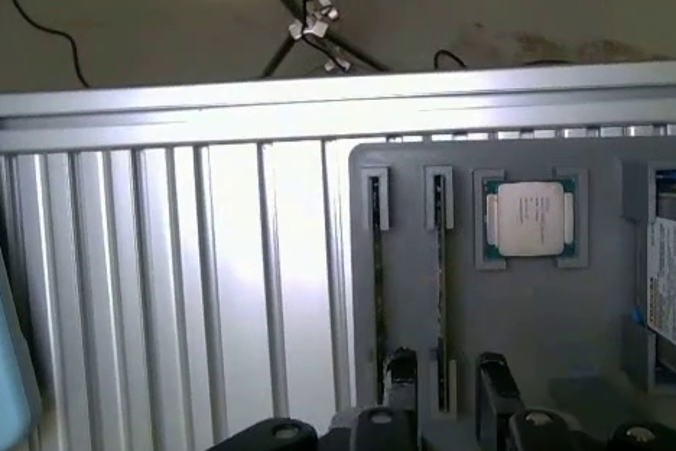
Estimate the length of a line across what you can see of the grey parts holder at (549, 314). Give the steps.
Real size ~ 16.7 cm
Edge pixels: (354, 306), (634, 299)
Apparent size = sqrt((634 - 354)**2 + (306 - 299)**2) = 280 px
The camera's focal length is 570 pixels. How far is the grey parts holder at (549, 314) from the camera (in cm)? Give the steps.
Distance from the camera = focal length * real size / apparent size = 570 * 16.7 / 280 = 34.0 cm
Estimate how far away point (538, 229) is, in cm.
32.2
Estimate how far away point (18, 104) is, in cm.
34.3
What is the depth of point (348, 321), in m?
0.35
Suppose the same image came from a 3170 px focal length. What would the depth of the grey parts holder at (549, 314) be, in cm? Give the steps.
Distance from the camera = focal length * real size / apparent size = 3170 * 16.7 / 280 = 189.1 cm
